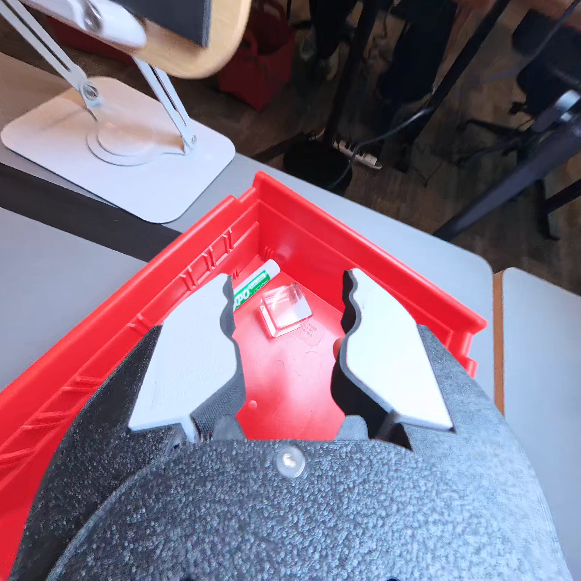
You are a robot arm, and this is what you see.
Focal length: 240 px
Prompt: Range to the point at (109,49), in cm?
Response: about 132.5 centimeters

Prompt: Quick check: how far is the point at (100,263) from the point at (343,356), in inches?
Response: about 10.8 inches

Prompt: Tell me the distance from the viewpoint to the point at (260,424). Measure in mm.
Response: about 218 millimeters

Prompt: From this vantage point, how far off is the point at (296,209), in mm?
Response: about 199 millimeters

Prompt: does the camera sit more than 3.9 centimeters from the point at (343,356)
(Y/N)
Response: Y

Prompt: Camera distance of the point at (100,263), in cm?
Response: about 24.7 centimeters

